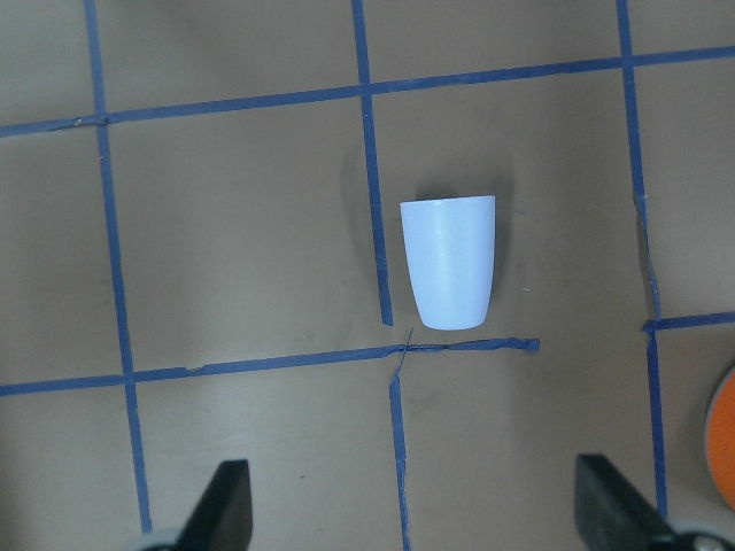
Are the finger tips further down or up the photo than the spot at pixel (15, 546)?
Up
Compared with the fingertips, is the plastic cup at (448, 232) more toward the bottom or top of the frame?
Top
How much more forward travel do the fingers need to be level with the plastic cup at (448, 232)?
About 267 mm
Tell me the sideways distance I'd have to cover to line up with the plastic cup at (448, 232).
47 mm to the right
